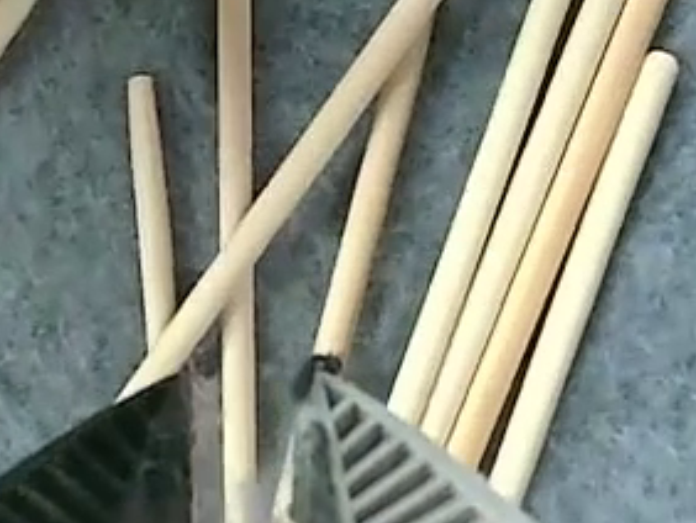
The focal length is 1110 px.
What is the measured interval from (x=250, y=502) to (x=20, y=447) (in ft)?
0.14

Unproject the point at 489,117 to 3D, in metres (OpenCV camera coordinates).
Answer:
(0.023, -0.023, 0.182)

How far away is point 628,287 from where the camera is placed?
0.18m

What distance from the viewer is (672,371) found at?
0.18 metres

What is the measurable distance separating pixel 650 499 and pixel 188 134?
0.10 meters

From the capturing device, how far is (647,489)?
182mm

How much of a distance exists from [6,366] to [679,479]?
113 millimetres

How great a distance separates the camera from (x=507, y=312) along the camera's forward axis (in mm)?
179

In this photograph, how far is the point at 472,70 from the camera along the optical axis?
0.18 metres

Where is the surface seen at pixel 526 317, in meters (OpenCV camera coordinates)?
(0.028, 0.009, 0.179)

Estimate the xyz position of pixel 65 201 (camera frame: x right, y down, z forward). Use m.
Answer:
(-0.050, -0.011, 0.192)

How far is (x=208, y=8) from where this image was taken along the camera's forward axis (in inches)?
7.37

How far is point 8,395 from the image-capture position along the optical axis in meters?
0.19

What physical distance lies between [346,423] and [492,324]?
6.1cm

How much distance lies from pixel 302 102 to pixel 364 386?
48 millimetres

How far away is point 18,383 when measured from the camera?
19.4 centimetres

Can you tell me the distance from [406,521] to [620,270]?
0.09 m

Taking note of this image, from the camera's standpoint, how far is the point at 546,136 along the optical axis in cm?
17.7
